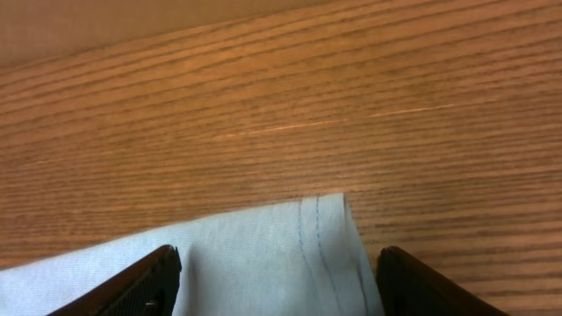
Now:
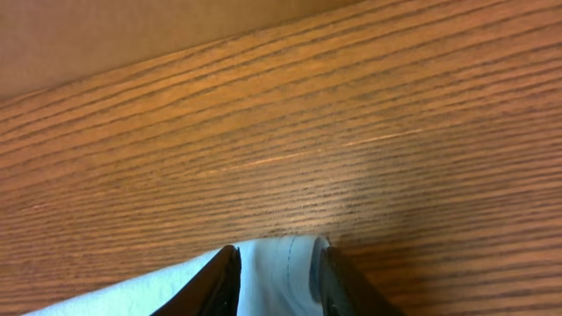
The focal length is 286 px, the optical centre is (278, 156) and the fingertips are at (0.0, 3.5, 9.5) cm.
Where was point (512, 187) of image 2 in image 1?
[553, 164]
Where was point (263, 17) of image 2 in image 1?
out of view
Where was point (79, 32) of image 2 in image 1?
out of view
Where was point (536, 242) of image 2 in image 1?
out of view
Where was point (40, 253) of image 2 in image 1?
[37, 208]
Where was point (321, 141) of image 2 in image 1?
[347, 111]
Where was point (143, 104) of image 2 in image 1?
[164, 71]
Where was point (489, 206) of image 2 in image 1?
[529, 182]
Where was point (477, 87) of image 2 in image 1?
[512, 67]
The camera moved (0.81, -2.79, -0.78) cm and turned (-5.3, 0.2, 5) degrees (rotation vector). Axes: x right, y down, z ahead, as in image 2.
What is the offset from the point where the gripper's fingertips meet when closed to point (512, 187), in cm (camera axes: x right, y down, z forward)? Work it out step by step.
In image 1: (553, 164)
Lens distortion: small
Corrected for the turn = (553, 164) rotated by (5.3, -0.2, -5) degrees = (551, 114)
Shift in y = 114 - 187 = -73 px
Pixels from centre = 114 - 156 = -42 px
Depth = (focal length * move down - pixels from centre * move ahead) / shift = (286 * (-2.79) - (-42) * (-0.78)) / (-73) = (-797.94 - 32.76) / (-73) = -830.7 / (-73) = 11.4 cm
Right of the camera ~ 9.5 cm
Down from the camera ~ 1.2 cm
Offset = (right, down, depth) - fingertips = (9.5, 1.2, 11.4) - (0.0, 3.5, 9.5) = (9.5, -2.3, 1.9) cm
Between the fingers? no
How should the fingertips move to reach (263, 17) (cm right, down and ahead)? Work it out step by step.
In image 1: out of view, so can't triangulate
Depth by eye ~ 16.1 cm
Right of the camera = (x - centre x) * depth / focal length = (263 - 278) * 16.1 / 286 = -0.8 cm
Down from the camera = (y - centre y) * depth / focal length = (17 - 156) * 16.1 / 286 = -7.8 cm
Offset = (right, down, depth) - fingertips = (-0.8, -7.8, 16.1) - (0.0, 3.5, 9.5) = (-0.8, -11.3, 6.6) cm
Between the fingers? no
